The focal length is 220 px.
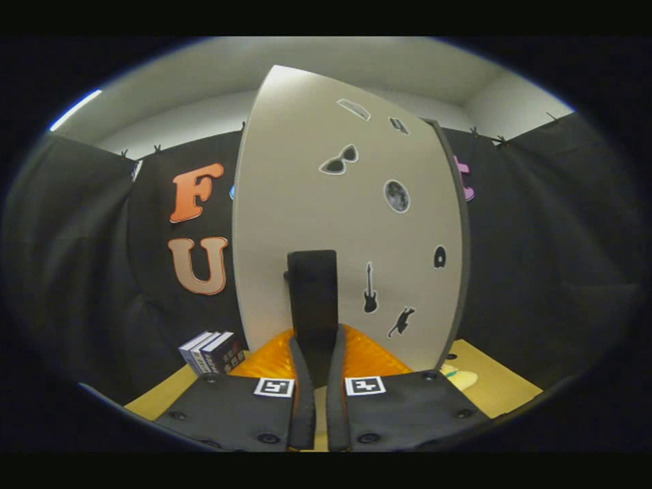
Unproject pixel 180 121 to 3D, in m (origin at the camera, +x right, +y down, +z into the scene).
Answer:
(-1.017, -1.019, 1.076)

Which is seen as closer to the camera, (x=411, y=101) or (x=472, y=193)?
(x=472, y=193)

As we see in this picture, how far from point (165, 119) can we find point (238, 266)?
1.853 m

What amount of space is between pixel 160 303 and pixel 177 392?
0.484m

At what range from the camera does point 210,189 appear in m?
0.779

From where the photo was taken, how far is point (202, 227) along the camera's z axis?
30.14 inches

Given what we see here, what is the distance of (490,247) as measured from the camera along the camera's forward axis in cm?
77.9

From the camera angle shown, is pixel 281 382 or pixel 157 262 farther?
pixel 157 262

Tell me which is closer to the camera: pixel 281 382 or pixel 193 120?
pixel 281 382

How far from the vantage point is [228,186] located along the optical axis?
0.774 m

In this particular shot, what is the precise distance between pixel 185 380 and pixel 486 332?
1.285 meters

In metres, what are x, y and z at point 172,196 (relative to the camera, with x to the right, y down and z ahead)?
(-0.675, -0.251, 0.792)

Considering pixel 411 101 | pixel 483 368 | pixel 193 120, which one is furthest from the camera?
pixel 411 101

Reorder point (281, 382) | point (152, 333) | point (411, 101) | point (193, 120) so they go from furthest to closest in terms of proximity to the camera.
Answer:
point (411, 101) > point (193, 120) > point (152, 333) > point (281, 382)

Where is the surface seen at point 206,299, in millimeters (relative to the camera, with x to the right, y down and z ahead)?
(-466, 244, 757)

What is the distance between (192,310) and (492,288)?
1.288 m

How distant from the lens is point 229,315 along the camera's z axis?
2.443 ft

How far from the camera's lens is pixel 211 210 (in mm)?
769

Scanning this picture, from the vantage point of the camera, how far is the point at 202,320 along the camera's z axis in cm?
75.6

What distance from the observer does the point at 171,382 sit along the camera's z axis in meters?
0.503

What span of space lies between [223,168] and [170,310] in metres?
0.744

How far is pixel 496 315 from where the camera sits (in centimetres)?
74.9

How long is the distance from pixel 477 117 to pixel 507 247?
5.837 feet
